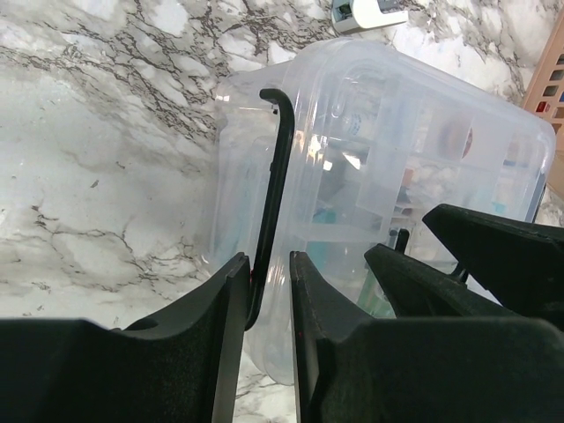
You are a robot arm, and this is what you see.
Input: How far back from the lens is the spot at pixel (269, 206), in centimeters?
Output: About 14.3 centimeters from the camera.
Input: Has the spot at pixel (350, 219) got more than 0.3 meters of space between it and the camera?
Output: No.
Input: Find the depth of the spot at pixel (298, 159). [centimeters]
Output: 14.1 centimeters.
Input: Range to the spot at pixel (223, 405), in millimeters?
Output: Approximately 93 millimeters.
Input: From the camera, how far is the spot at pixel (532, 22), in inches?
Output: Roughly 16.2 inches from the viewpoint.
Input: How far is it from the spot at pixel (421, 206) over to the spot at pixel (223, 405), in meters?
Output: Close to 0.143 meters.
